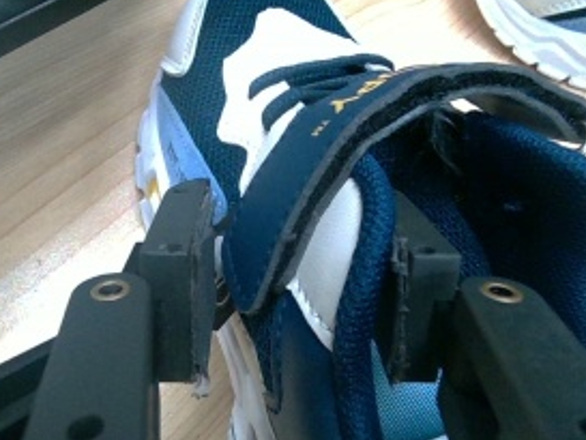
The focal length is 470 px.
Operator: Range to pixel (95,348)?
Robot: 6.0cm
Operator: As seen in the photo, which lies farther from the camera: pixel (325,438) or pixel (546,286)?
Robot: pixel (546,286)
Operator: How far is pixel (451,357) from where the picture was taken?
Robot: 7.5cm
